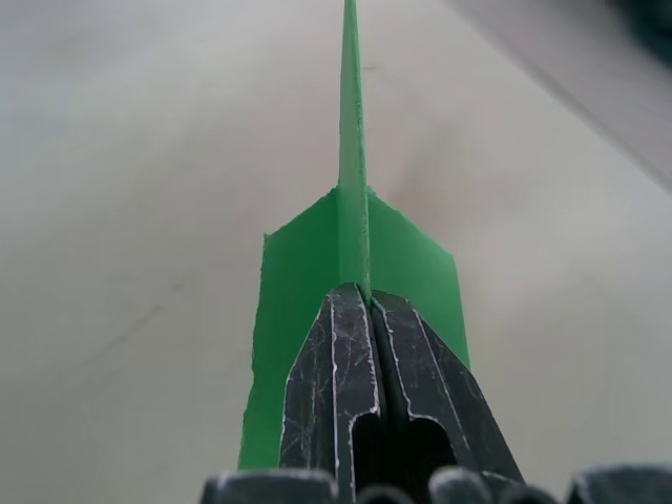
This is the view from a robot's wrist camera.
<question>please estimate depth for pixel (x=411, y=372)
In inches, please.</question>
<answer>2.5 inches from the camera.</answer>
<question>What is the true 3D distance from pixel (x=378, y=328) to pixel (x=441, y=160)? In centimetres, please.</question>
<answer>I get 13.0 centimetres.</answer>
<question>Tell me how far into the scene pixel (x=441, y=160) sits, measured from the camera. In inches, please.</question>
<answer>Close to 7.3 inches.</answer>
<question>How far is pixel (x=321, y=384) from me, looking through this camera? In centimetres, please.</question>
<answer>6.2 centimetres, roughly.</answer>
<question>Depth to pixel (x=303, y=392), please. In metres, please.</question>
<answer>0.063 metres.</answer>
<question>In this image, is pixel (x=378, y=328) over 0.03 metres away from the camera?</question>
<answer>Yes.</answer>
